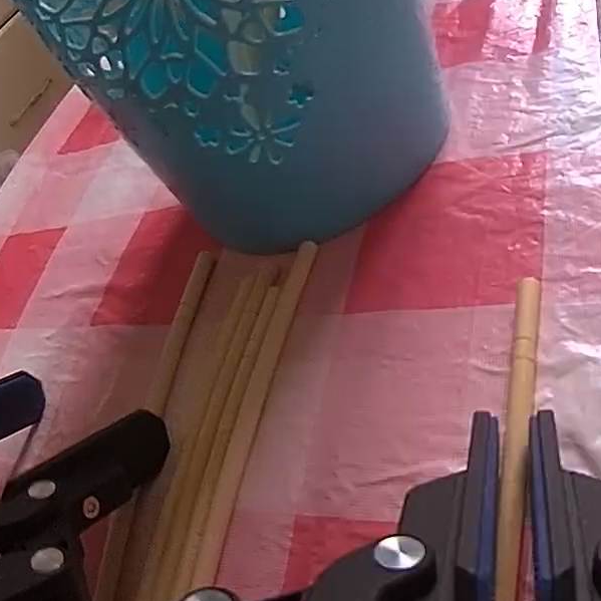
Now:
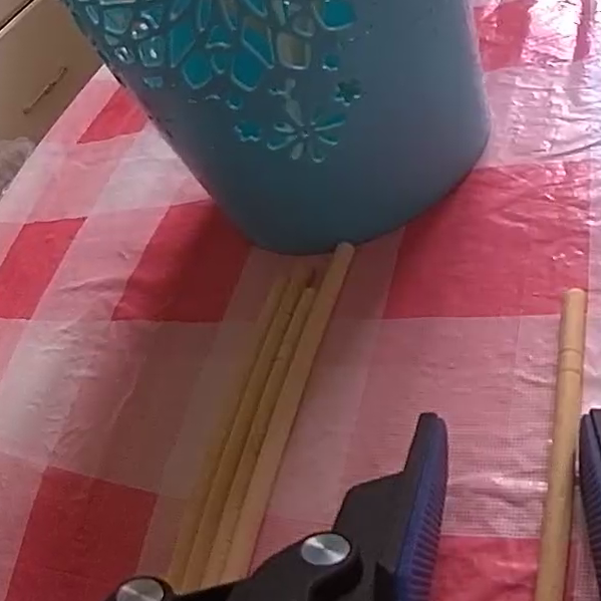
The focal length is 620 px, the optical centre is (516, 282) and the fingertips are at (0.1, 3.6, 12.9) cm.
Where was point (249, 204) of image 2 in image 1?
[214, 207]
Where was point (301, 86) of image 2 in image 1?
[255, 91]
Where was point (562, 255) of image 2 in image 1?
[518, 245]
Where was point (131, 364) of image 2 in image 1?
[110, 368]
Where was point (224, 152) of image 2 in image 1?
[186, 157]
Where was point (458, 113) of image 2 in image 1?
[414, 110]
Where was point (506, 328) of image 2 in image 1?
[462, 319]
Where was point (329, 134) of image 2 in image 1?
[285, 136]
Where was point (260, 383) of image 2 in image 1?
[227, 382]
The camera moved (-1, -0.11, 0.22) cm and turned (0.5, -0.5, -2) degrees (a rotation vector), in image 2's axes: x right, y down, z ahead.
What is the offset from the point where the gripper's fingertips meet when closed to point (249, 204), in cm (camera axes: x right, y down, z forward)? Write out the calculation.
In image 1: (214, 207)
Lens distortion: too large to triangulate
Estimated depth ≈ 16.8 cm
Right of the camera ≈ -7.8 cm
Down from the camera ≈ -2.3 cm
Offset = (right, down, depth) - fingertips = (-7.8, -2.3, 16.8) - (0.1, 3.6, 12.9) = (-7.9, -5.9, 3.9) cm
Between the fingers? no
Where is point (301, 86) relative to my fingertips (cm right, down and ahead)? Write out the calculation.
In image 1: (255, 91)
Lens distortion: too large to triangulate
Estimated depth ≈ 13.6 cm
Right of the camera ≈ -5.1 cm
Down from the camera ≈ -4.7 cm
Offset = (right, down, depth) - fingertips = (-5.1, -4.7, 13.6) - (0.1, 3.6, 12.9) = (-5.2, -8.3, 0.7) cm
Between the fingers? no
